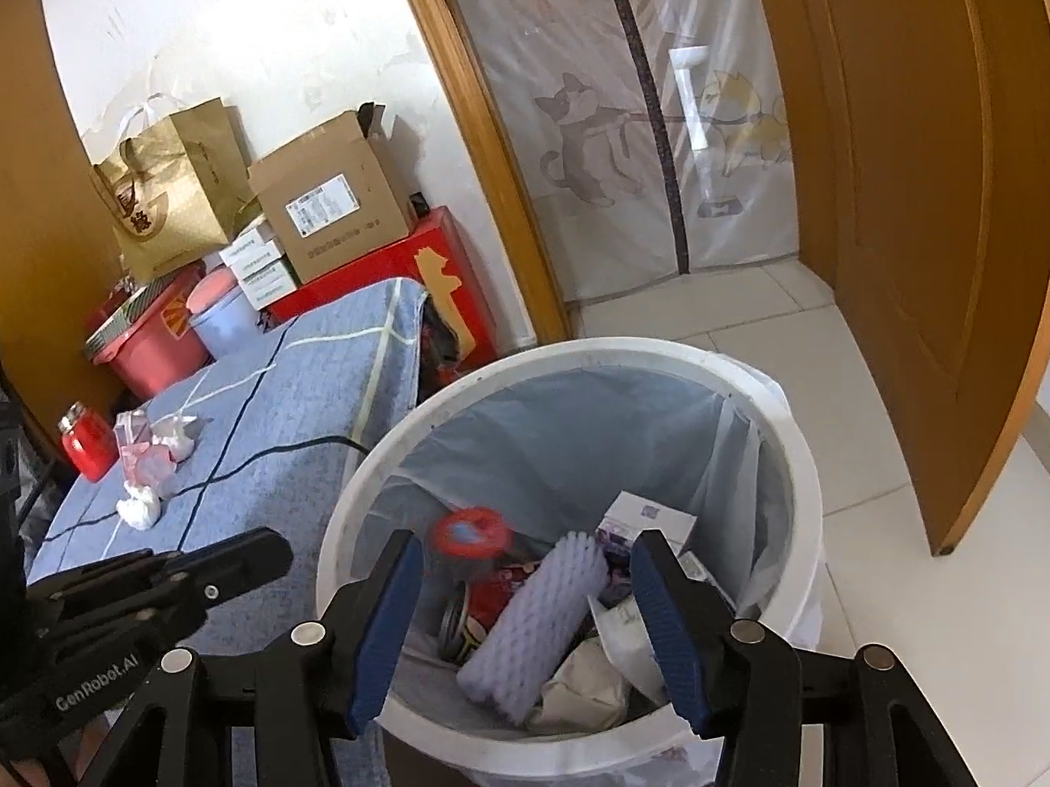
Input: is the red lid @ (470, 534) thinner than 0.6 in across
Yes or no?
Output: no
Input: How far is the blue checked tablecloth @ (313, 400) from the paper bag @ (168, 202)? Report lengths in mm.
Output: Looks like 698 mm.
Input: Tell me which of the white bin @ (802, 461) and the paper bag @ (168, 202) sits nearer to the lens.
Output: Should be the white bin.
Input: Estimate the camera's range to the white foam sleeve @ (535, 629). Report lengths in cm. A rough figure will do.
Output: 22 cm or so.
